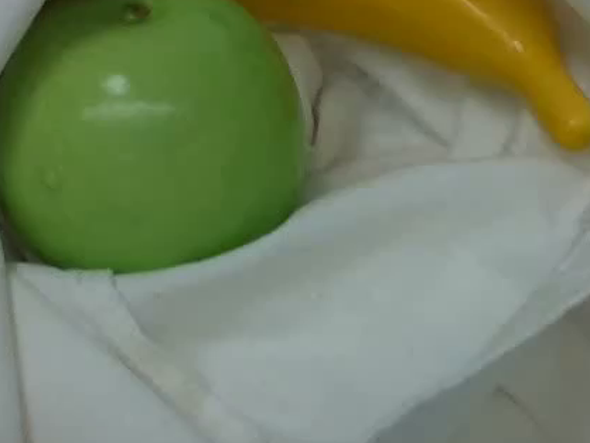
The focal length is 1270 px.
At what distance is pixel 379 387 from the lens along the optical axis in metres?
0.307

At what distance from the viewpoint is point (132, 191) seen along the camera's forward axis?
298 mm

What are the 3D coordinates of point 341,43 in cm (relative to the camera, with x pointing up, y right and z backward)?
(5.3, 1.4, -38.0)

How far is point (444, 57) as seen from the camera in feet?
1.171

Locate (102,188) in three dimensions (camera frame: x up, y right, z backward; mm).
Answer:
(8, -45, -297)

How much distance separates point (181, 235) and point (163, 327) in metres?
0.023

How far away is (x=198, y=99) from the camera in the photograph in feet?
0.989

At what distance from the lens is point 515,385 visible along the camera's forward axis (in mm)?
309

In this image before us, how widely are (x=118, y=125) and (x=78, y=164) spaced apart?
0.013 metres

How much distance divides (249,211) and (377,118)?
85 millimetres

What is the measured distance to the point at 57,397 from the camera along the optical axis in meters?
0.292

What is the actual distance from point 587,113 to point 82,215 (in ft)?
0.435

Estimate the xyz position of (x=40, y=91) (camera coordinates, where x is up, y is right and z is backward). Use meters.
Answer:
(0.030, -0.059, -0.297)

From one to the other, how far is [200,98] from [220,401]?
0.238 ft

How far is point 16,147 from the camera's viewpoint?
0.300 m

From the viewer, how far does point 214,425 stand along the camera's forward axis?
29.9 cm

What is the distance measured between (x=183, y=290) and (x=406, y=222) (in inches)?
2.37

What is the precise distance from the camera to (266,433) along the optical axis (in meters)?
0.301
